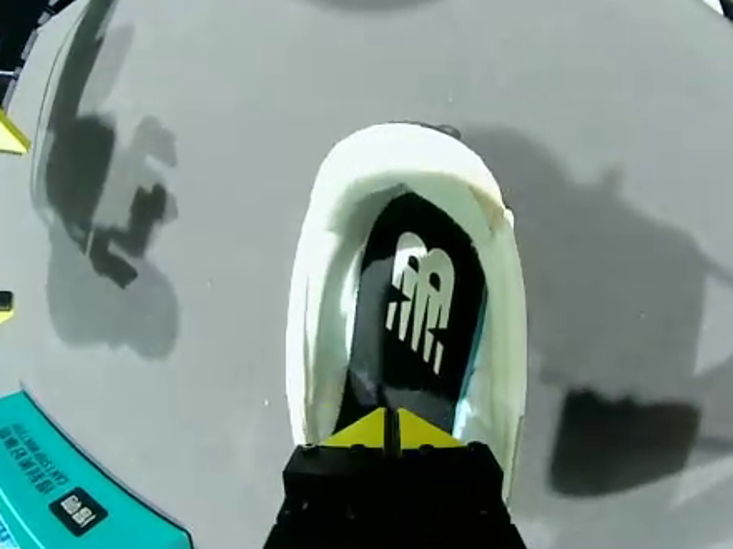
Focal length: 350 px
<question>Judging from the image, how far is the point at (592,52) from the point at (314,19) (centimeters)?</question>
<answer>approx. 19.3cm</answer>
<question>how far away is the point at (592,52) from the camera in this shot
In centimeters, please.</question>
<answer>approx. 16.3cm</answer>
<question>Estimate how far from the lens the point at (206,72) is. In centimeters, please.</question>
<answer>approx. 22.1cm</answer>
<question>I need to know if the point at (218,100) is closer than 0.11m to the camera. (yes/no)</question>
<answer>no</answer>
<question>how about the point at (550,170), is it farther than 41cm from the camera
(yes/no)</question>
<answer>no</answer>
